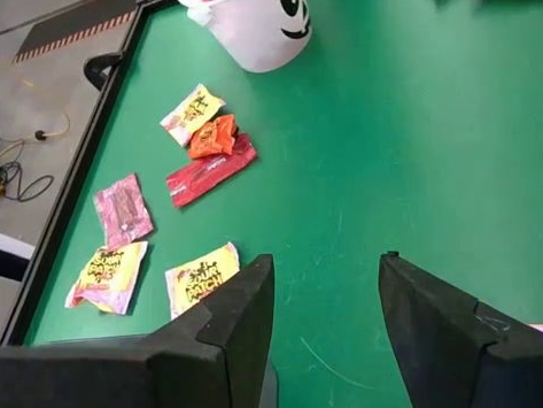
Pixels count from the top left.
Horizontally in the image, the packet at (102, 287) is, relative to the white bucket at (258, 23), to the left.
Vertical direction in the photo, the white bucket at (258, 23) to the packet: down.
